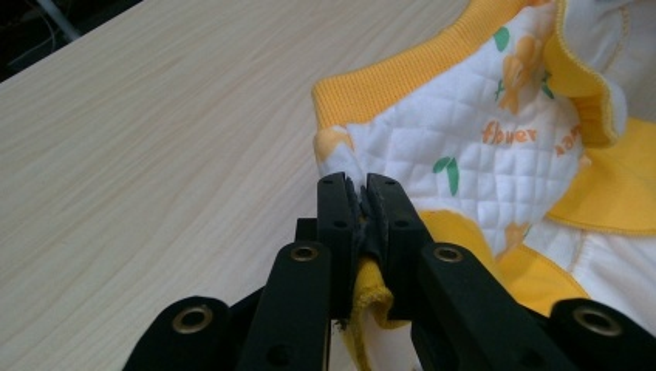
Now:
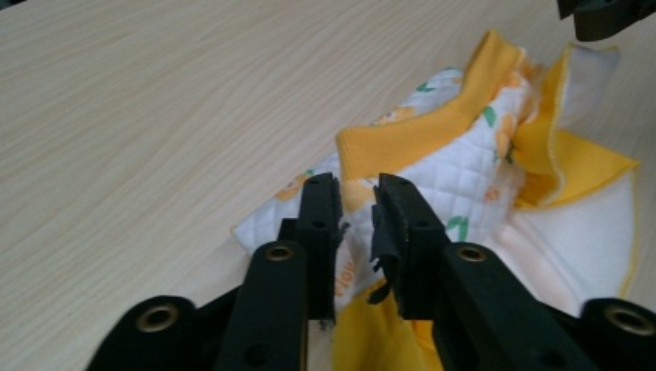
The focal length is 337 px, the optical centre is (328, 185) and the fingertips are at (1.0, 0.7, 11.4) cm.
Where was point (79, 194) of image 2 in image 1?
[151, 234]
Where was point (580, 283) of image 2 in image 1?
out of view
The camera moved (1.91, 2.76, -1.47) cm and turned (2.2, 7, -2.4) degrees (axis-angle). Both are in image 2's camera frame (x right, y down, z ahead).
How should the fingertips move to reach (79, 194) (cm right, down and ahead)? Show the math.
Same point in image 1: (151, 234)
Lens distortion: small
With the camera's turn undone = (151, 234) rotated by (-2.2, -7, 2.4) degrees = (91, 243)
Parallax in y = 243 - 194 = 49 px
Pixels from centre = 243 - 185 = 58 px
Depth = (focal length * move down - pixels from centre * move ahead) / parallax = (337 * 2.76 - 58 * (-1.47)) / 49 = (930.12 - (-85.26)) / 49 = 1015.38 / 49 = 20.7 cm
Right of the camera = (x - centre x) * depth / focal length = (79 - 328) * 20.7 / 337 = -15.3 cm
Down from the camera = (y - centre y) * depth / focal length = (194 - 185) * 20.7 / 337 = 0.6 cm
Offset = (right, down, depth) - fingertips = (-15.3, 0.6, 20.7) - (1.0, 0.7, 11.4) = (-16.3, -0.1, 9.3) cm
Is that point where the fingertips would close? no
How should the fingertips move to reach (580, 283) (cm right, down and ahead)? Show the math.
Same point in image 1: out of view, so can't triangulate
Depth by eye: about 18.6 cm
Right of the camera: about 14.1 cm
Down from the camera: about 5.5 cm
Offset = (right, down, depth) - fingertips = (14.1, 5.5, 18.6) - (1.0, 0.7, 11.4) = (13.1, 4.8, 7.2) cm
Is that point where the fingertips would close? no
